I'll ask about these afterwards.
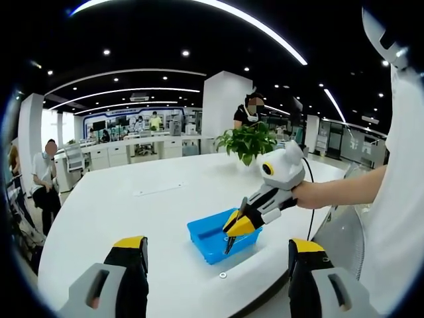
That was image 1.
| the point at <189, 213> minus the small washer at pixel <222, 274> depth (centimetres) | 21.8 |
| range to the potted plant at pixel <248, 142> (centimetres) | 76.0 |
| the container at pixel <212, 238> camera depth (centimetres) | 35.8 |
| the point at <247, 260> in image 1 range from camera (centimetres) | 29.2 |
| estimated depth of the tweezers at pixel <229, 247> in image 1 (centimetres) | 23.6 |
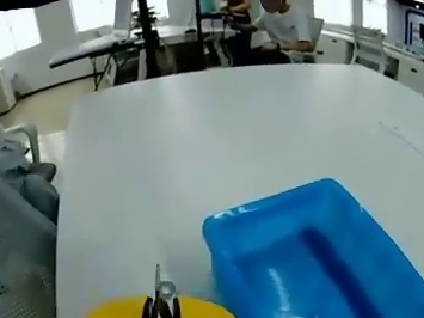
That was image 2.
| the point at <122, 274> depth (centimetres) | 17.9 |
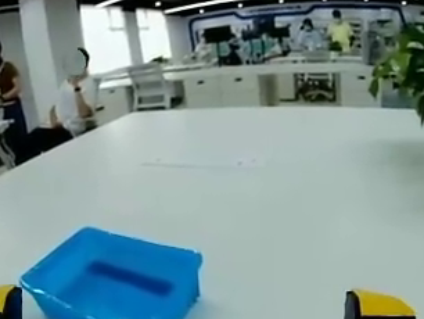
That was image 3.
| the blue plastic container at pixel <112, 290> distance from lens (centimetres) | 30.1 |
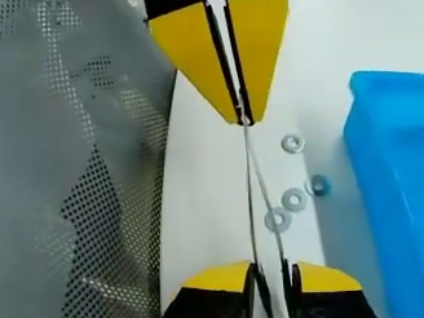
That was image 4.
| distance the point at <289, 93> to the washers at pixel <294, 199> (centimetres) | 9.6 |
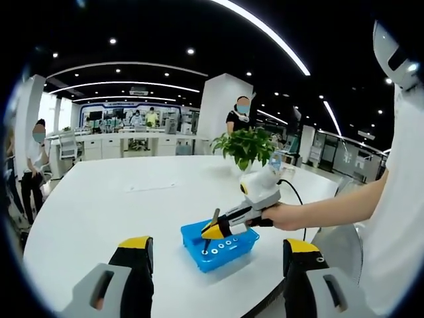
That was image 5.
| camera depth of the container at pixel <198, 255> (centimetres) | 24.4 |
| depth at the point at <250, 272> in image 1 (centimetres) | 25.6 |
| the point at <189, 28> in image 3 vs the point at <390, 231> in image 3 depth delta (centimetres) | 530.8 |
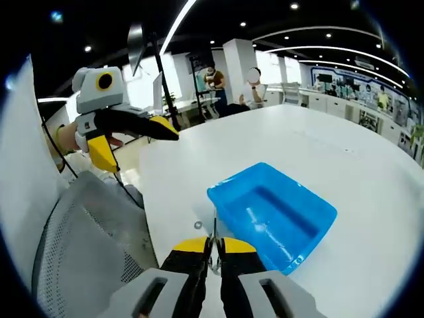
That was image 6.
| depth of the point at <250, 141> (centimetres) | 46.3 |
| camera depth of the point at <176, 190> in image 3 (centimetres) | 54.1 |
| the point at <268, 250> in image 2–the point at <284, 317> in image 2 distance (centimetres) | 6.1 |
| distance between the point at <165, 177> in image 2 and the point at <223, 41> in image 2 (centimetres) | 217.2 |
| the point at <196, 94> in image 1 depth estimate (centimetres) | 498.8 |
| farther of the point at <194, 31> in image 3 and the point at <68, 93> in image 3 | point at <194, 31> in image 3 |
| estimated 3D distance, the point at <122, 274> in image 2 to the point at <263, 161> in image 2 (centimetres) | 21.1 |
